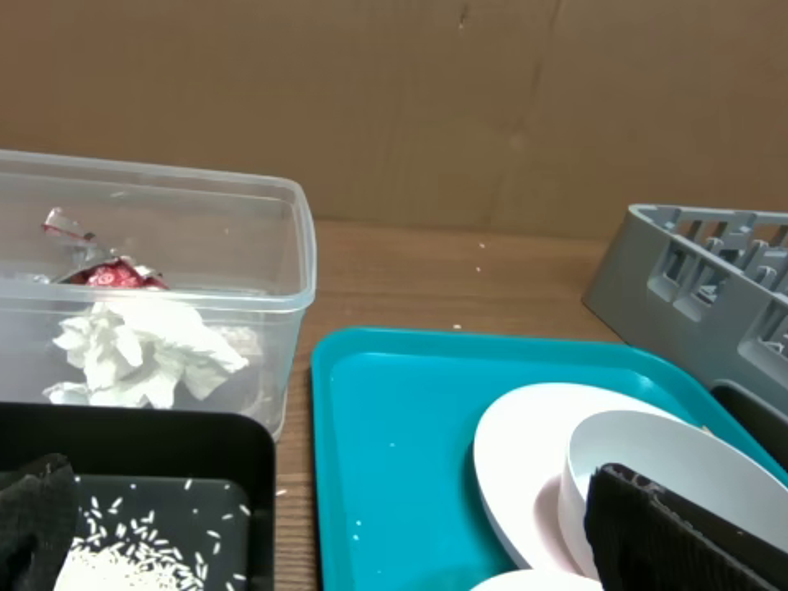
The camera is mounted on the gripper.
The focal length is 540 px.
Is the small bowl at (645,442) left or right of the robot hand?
Right.

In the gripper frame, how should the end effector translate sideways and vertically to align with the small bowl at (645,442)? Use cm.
18.2 centimeters right and 14.1 centimeters down.

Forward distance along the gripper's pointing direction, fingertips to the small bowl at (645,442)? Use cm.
17.1 centimeters.

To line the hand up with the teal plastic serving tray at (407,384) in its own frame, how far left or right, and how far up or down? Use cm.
5.2 centimeters right and 15.2 centimeters down.

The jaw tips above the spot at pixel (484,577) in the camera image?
Yes.

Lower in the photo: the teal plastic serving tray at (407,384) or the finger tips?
The finger tips.

